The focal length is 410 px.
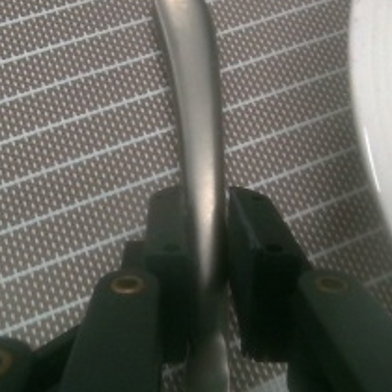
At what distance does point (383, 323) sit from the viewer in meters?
0.062

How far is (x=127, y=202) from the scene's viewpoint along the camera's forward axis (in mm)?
114

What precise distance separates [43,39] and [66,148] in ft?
0.118

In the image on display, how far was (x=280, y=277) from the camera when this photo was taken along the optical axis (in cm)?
7.5

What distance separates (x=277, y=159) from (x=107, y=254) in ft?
0.187

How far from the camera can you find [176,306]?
77mm

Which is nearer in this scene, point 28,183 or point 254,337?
point 254,337

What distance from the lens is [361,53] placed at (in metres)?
0.095

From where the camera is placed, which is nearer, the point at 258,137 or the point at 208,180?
the point at 208,180

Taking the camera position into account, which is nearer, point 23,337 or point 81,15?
point 23,337

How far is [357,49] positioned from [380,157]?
26mm

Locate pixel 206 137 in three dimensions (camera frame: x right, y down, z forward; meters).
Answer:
(0.002, -0.015, 0.103)

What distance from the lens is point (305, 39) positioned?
0.134 m

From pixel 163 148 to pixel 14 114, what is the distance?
0.149 feet

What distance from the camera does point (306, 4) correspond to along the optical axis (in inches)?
5.39

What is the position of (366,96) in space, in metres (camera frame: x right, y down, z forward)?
(0.038, -0.022, 0.093)

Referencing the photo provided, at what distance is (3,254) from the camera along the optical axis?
0.349 feet
